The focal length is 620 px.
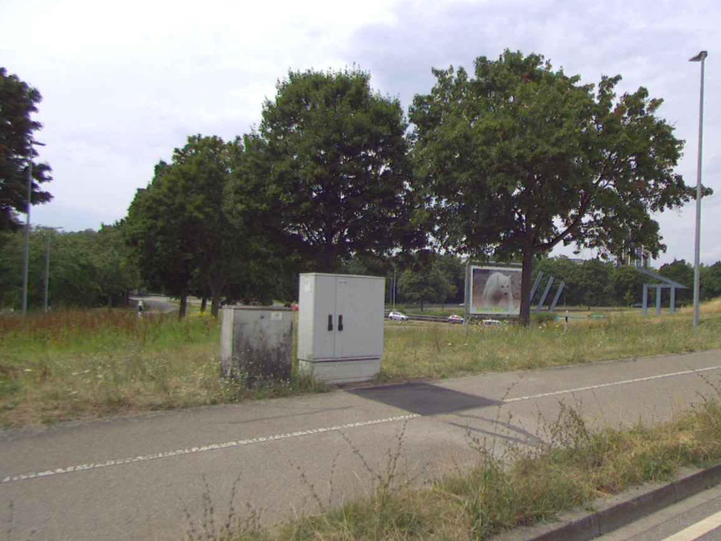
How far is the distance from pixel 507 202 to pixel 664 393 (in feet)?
69.7

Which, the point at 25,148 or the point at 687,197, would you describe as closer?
the point at 687,197

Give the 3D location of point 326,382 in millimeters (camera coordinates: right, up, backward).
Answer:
(-411, -1359, -7796)

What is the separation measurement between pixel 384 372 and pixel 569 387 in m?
2.52

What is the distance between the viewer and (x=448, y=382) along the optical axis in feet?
26.8

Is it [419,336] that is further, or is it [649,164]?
[649,164]

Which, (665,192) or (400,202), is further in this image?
(400,202)

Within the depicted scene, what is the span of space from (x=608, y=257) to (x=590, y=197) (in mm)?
4152

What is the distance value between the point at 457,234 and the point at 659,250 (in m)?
9.86

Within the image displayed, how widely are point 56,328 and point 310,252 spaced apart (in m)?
17.5

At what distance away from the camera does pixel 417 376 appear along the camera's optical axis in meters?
8.56

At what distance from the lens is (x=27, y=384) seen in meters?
7.10

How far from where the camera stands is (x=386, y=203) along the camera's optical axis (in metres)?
31.0

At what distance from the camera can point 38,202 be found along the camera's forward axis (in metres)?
35.6

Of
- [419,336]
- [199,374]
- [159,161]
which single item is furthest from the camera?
[159,161]

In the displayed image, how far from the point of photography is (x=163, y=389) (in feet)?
23.1

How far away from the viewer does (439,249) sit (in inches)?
1365

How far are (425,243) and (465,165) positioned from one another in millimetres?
8901

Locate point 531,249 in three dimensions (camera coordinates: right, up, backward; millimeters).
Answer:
(8664, 1031, -30595)

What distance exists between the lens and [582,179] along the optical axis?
23.6m

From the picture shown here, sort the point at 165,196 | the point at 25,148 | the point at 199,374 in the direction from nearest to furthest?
the point at 199,374
the point at 25,148
the point at 165,196

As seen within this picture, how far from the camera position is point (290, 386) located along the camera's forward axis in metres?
7.48

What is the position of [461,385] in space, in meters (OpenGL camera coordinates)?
(1.33, -1.45, -7.97)
